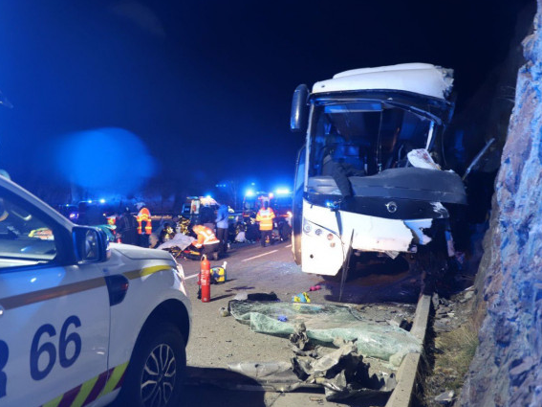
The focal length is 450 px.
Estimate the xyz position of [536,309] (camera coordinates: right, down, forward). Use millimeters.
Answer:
(1252, 501, 2193)

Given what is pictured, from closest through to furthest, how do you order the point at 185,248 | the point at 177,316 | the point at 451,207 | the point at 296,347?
the point at 177,316, the point at 296,347, the point at 451,207, the point at 185,248

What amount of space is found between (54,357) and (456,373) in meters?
3.82

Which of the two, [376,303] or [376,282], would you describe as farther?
[376,282]

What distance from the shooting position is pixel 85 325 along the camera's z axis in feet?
8.58

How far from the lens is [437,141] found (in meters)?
7.93

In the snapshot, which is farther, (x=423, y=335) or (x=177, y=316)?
(x=423, y=335)

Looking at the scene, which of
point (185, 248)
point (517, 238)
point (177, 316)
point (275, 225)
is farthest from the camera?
point (275, 225)

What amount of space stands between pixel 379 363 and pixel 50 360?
3.54 meters

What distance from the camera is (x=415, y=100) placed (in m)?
7.67

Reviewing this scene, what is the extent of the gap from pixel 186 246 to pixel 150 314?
1051 centimetres

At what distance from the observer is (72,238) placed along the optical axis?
2656 millimetres

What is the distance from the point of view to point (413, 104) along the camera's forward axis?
7.69 m

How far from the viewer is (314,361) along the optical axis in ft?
15.3

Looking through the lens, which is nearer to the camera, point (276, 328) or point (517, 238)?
point (517, 238)

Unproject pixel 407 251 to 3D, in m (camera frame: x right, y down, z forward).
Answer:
(2.15, 0.75, 7.23)

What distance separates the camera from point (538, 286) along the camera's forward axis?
7.18ft

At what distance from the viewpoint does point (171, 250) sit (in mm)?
14113

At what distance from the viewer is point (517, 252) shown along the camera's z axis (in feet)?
9.42

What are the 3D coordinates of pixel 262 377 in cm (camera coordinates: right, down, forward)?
(-9, 170, 440)

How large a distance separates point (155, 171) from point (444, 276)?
145ft

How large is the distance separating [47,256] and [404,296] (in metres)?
7.02

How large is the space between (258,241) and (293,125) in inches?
489
